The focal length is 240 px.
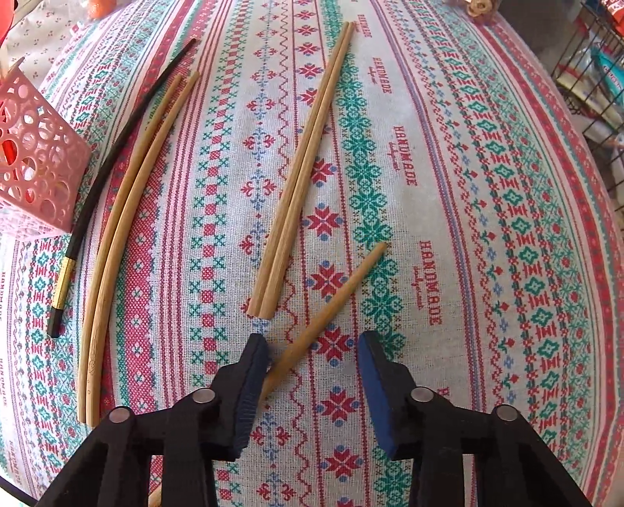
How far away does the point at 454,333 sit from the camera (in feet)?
0.40

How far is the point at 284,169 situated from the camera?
145 mm

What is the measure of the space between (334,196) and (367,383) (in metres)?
0.09

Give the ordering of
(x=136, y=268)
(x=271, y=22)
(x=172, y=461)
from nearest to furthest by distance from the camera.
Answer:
(x=172, y=461) → (x=136, y=268) → (x=271, y=22)

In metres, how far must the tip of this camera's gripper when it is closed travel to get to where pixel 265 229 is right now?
0.06

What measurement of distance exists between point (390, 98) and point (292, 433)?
0.20 meters

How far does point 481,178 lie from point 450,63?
113 mm

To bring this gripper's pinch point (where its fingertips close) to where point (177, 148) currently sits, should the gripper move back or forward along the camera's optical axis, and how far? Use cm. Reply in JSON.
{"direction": "forward", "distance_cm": 2.1}

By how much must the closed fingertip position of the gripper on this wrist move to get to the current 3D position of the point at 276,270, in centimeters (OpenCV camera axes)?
(-1.8, -3.2, 0.1)

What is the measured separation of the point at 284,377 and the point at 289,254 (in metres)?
0.06

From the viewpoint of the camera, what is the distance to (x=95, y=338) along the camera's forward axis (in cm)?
11.9

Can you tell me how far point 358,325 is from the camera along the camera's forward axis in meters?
0.13

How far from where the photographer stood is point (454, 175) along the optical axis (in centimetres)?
14.4

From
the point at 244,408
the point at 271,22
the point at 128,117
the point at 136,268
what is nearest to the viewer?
the point at 244,408

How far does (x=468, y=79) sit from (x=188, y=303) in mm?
245

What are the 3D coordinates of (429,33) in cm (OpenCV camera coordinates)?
(10.4, -20.5, 18.1)

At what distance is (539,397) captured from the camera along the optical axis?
110 mm

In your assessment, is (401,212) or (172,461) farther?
(401,212)

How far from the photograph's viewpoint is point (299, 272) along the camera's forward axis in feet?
0.43

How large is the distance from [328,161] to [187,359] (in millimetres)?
122

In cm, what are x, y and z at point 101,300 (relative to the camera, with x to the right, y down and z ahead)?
(-11.4, 2.1, 12.3)

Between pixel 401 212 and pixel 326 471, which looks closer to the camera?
pixel 326 471

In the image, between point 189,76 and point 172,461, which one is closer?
point 172,461

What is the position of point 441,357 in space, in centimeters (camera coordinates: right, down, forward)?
(6.0, 4.5, 12.1)

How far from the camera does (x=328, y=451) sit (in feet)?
0.36

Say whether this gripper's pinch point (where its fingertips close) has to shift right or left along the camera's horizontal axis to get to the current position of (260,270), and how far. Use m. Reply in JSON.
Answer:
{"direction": "left", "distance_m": 0.025}

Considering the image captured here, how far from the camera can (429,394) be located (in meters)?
0.08
